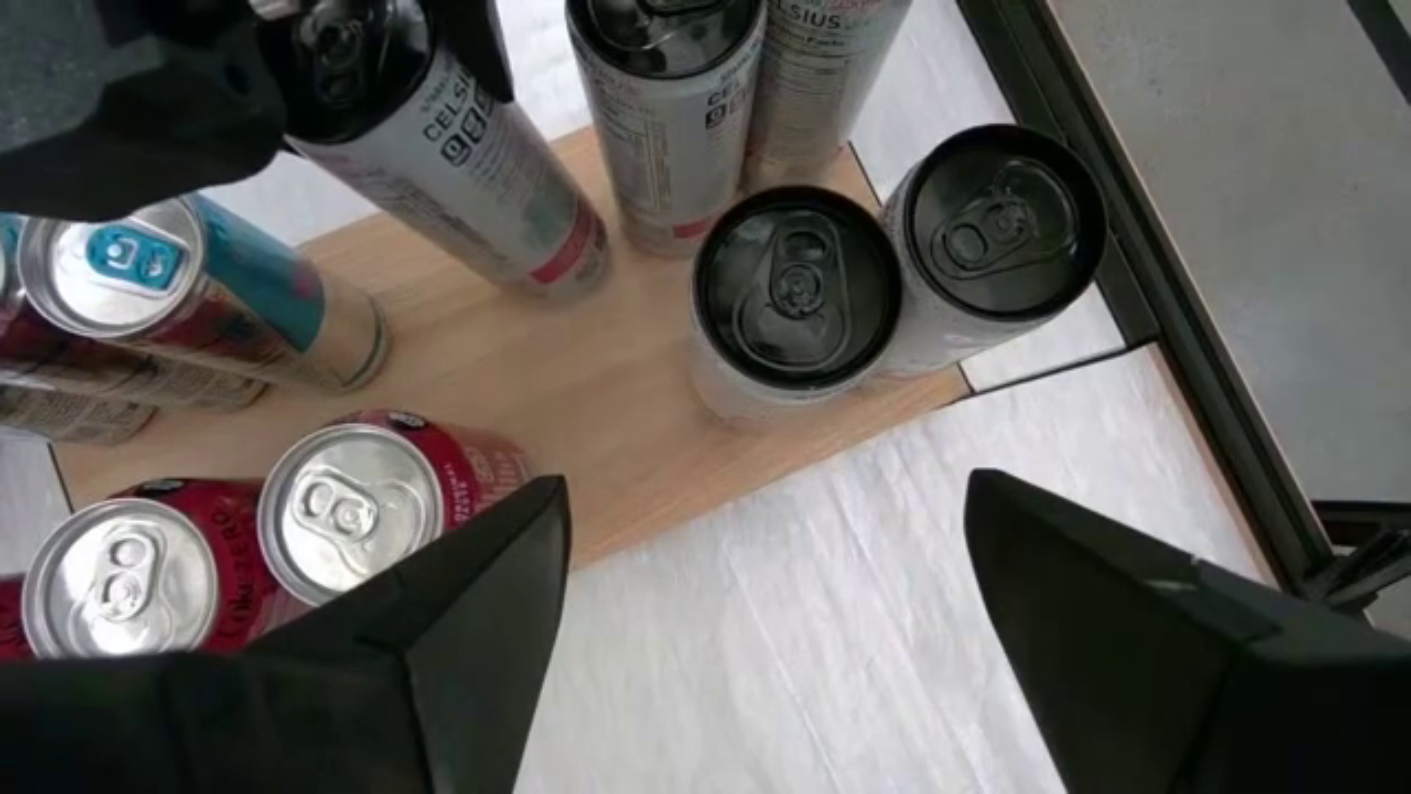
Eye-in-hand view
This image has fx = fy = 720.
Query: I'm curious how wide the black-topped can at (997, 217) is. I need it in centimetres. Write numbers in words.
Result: Five centimetres.
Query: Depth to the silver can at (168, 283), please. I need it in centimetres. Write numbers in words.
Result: Twenty centimetres.
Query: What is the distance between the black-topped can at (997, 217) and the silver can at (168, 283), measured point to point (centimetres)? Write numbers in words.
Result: Twenty-three centimetres.
